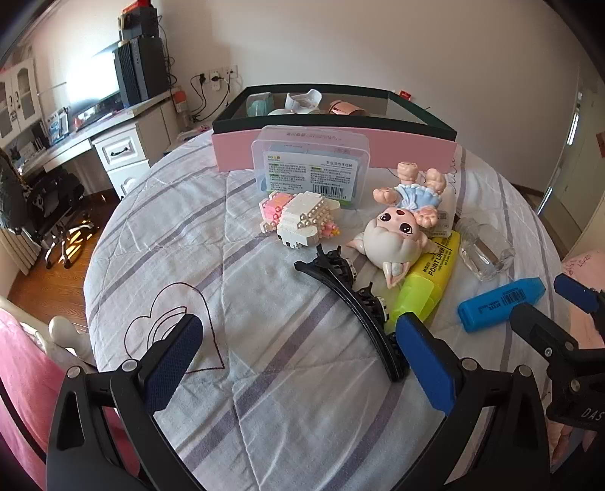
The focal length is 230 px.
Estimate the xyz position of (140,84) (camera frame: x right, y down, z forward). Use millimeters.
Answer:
(-781, -817, 738)

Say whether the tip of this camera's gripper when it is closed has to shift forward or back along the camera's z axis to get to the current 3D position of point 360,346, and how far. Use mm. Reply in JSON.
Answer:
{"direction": "back", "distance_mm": 19}

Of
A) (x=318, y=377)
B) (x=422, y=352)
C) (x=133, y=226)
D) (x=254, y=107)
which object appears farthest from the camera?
(x=254, y=107)

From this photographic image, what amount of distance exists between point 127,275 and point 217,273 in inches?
3.08

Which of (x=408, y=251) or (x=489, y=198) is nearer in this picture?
(x=408, y=251)

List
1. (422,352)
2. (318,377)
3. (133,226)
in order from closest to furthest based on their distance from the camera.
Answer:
(422,352), (318,377), (133,226)

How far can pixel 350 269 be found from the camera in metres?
0.134

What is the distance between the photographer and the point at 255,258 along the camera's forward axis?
15.4cm

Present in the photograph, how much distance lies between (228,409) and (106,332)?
0.102m

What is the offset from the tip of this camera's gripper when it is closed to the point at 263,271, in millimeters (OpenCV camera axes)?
(-21, -20, 16)

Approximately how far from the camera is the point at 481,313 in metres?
0.109

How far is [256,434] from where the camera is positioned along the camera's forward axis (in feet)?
0.267

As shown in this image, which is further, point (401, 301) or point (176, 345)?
point (401, 301)

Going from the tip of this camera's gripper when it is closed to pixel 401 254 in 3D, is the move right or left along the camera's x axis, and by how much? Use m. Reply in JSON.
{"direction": "right", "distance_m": 0.062}

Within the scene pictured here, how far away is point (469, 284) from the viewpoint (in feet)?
0.442

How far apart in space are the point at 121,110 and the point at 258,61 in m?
0.804

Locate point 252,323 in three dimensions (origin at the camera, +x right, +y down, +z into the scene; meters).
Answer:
(-0.025, 0.041, 0.122)

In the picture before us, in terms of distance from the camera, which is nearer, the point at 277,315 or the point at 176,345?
the point at 176,345

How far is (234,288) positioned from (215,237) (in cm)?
5.1

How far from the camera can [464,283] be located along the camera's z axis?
13.6 cm

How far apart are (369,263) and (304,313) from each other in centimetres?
5.6

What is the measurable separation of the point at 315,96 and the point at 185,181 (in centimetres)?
22.5

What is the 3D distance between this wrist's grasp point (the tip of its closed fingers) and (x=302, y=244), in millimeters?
43

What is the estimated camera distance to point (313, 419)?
0.087 metres

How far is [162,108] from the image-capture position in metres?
0.910

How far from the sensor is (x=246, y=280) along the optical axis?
14.1 cm

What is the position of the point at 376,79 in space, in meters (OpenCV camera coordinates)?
(0.486, -1.043, 1.099)
